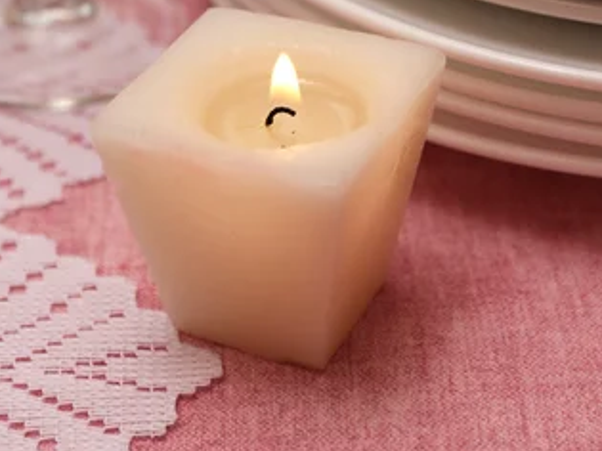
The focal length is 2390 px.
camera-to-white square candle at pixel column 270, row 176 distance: 468 millimetres.
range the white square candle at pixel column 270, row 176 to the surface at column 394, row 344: 60 millimetres.
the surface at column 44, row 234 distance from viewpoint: 540 millimetres.
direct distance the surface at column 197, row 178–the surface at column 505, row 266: 87 millimetres.
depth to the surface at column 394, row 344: 506 millimetres.
